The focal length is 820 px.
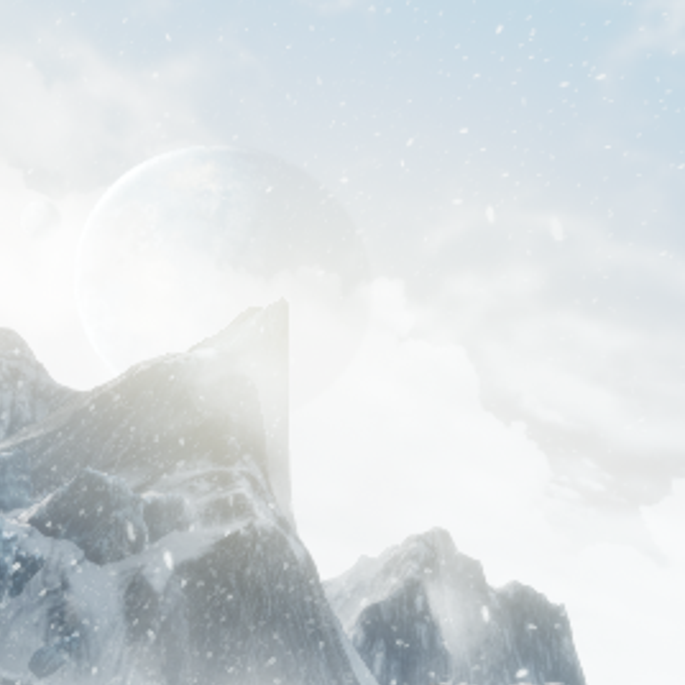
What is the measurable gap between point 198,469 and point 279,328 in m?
22.9

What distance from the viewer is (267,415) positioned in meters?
68.6

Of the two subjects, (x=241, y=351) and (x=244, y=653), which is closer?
(x=244, y=653)

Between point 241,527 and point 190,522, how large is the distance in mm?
2955

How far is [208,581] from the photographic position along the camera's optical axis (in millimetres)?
40681

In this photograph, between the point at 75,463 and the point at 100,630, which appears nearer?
the point at 100,630

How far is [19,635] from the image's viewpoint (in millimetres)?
33587

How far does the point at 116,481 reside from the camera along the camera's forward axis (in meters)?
44.0

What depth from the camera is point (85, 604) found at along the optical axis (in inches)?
1438

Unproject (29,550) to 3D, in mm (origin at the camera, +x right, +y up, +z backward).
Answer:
(-15560, -10405, -38421)

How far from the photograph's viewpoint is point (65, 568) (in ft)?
126

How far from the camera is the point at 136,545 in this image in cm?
4224

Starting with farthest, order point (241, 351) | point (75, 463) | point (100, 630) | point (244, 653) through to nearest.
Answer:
point (241, 351) > point (75, 463) > point (244, 653) > point (100, 630)

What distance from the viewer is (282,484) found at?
68.0 m

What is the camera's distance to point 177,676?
1417 inches

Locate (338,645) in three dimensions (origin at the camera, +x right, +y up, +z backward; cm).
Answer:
(-84, -1628, -4565)

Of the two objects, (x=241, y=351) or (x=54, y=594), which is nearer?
(x=54, y=594)

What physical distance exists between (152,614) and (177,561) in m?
4.30

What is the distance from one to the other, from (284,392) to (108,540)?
1280 inches

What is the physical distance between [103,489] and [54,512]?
113 inches

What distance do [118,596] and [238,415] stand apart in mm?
24232

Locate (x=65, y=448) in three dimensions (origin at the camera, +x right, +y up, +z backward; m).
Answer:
(-20.66, -8.07, -57.54)

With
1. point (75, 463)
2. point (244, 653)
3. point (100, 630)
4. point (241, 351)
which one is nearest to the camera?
point (100, 630)
